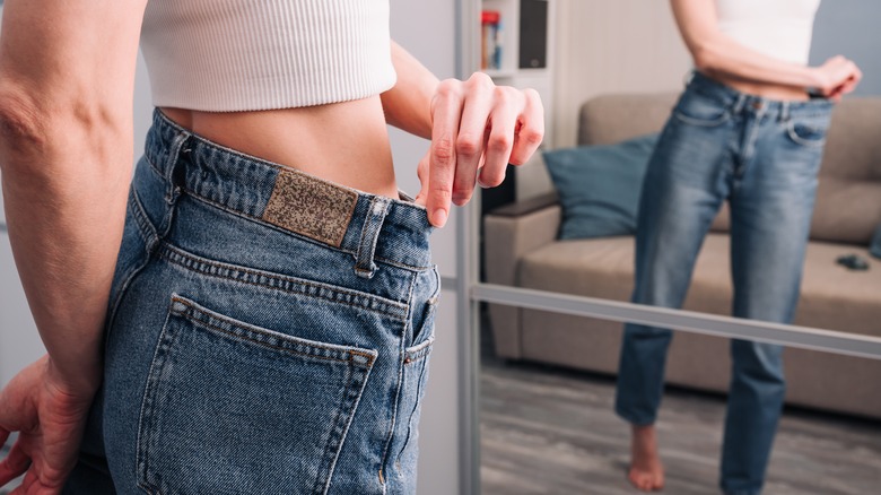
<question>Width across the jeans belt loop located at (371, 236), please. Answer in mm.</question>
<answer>12 millimeters</answer>
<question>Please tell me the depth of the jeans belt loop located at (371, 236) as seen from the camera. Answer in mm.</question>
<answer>789 millimeters</answer>
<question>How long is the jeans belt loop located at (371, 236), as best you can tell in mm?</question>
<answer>57 millimeters</answer>
